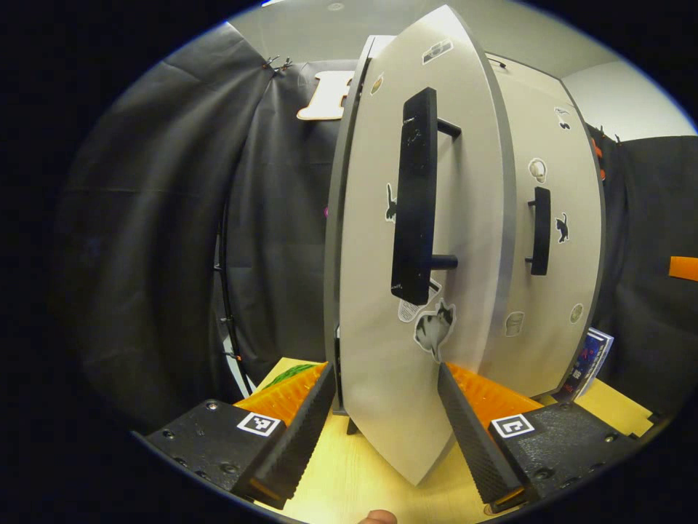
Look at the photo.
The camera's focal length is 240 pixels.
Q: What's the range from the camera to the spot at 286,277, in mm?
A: 713 mm
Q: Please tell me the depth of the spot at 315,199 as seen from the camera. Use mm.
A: 674 mm
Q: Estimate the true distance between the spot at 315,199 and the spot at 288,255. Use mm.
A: 209 mm
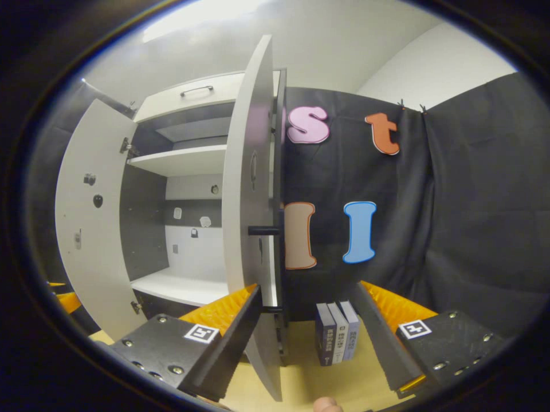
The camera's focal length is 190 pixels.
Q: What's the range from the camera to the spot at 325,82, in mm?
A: 1870 mm
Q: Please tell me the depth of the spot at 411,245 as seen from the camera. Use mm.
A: 691 mm
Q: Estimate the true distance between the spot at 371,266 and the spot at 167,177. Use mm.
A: 1117 mm
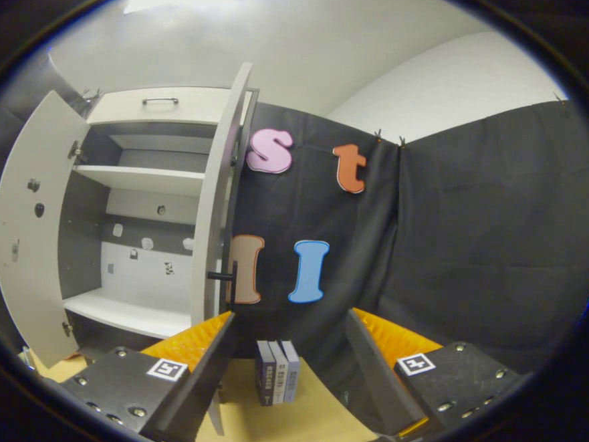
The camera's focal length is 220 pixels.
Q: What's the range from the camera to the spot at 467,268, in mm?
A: 579 mm
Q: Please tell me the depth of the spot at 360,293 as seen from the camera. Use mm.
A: 929 mm
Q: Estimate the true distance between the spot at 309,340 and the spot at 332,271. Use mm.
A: 409 mm
